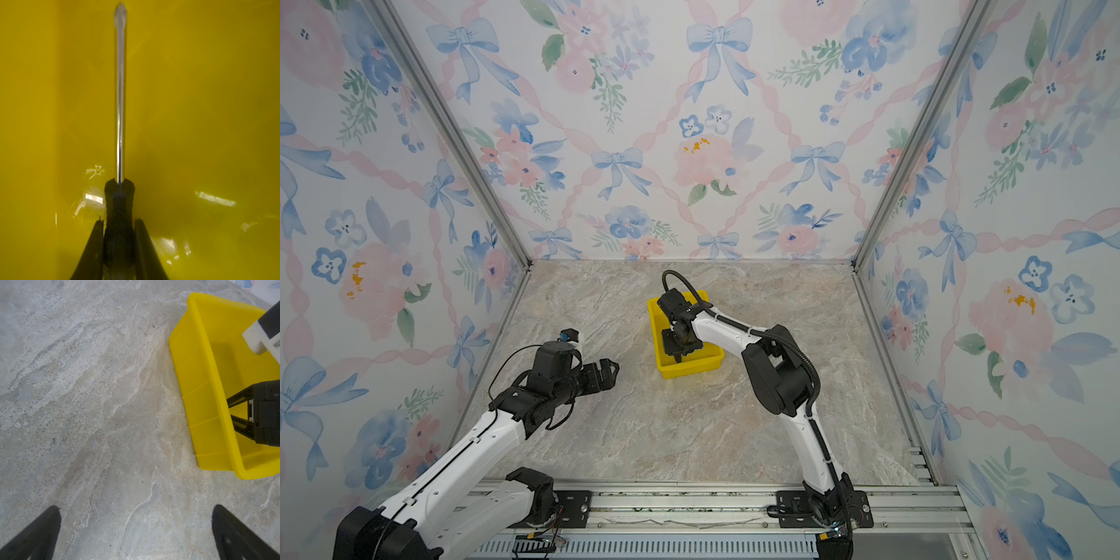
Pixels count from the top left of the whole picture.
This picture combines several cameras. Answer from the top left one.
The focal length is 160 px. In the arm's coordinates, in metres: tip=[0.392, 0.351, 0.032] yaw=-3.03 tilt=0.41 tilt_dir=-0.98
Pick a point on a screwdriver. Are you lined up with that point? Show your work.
Screwdriver: pixel (119, 97)
Spot straight below the gripper: (119, 228)
Gap right in the picture ≈ 0.004 m
Gap up in the picture ≈ 0.070 m
Picture right, in the arm's axes = (cos(yaw), sin(yaw)) = (cos(-3.03), sin(-3.03)) = (-0.994, -0.111)
Picture up, in the arm's axes = (-sin(yaw), cos(yaw)) = (0.111, -0.994)
Move = gap right × picture right + gap up × picture up = 0.004 × (-0.994, -0.111) + 0.070 × (0.111, -0.994) = (0.004, -0.070) m
Target = tip + move = (0.392, 0.351) + (0.004, -0.070) = (0.396, 0.281) m
Distance to move = √(0.004² + (-0.070)²) = 0.070 m
Lined up (within 0.02 m)? 0.070 ≥ 0.02, so no
